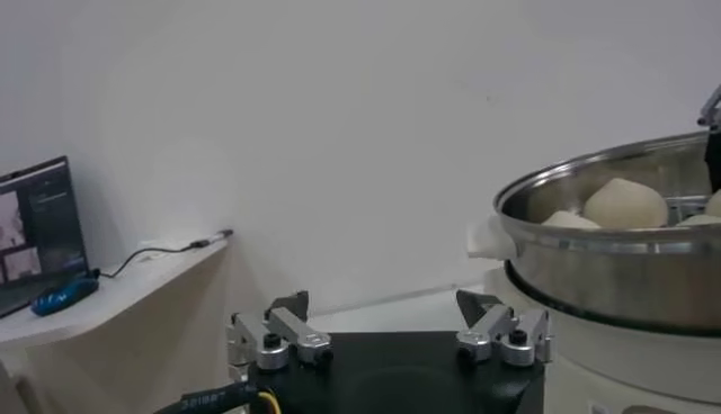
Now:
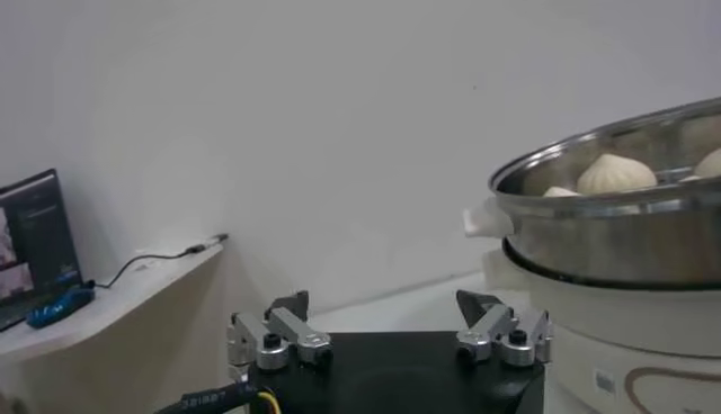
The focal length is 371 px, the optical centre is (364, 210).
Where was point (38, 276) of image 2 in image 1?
[46, 260]
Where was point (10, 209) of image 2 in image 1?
[22, 194]
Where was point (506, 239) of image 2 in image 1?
[509, 261]
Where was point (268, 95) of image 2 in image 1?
[279, 94]
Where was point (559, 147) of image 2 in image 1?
[568, 167]
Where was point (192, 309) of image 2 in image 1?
[193, 302]
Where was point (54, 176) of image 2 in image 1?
[65, 163]
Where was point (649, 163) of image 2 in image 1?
[660, 190]
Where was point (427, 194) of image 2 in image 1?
[433, 202]
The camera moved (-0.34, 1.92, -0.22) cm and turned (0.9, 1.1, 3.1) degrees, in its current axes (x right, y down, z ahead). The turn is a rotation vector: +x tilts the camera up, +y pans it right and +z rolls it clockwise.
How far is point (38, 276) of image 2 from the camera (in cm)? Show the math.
Same point in image 1: (46, 260)
Lens distortion: small
Without the rotation = (46, 260) rotated by (-0.9, -1.1, -3.1) degrees = (36, 285)
Disparity in y = 285 - 276 = 9 px, too small to triangulate
Depth by eye ≈ 78.7 cm
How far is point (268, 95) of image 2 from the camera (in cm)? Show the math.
Same point in image 1: (279, 94)
Lens distortion: small
Without the rotation = (279, 94) rotated by (-0.9, -1.1, -3.1) degrees = (266, 105)
Disparity in y = 105 - 95 = 10 px
Pixels from centre = 105 - 210 = -105 px
Depth = (focal length · move down - pixels from centre · move ahead) / disparity = (371 · 1.92 - (-105) · (-0.22)) / 10 = (712.32 - 23.1) / 10 = 689.22 / 10 = 68.9 cm
